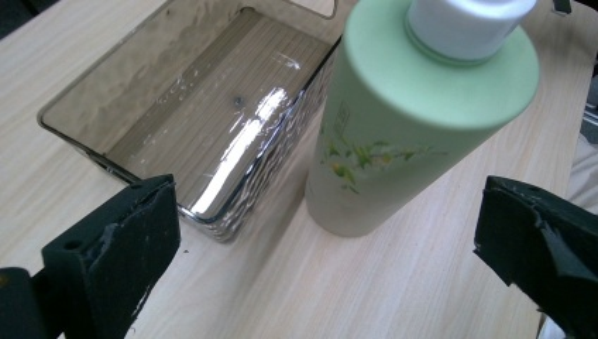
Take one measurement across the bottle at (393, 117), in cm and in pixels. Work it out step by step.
Physical size ≈ 8.2 cm
Edge pixels: (323, 117), (514, 117)
Size in pixels = 514 − 323 = 191 px
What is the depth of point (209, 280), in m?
0.248
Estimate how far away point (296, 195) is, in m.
0.284
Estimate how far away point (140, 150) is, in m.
0.292
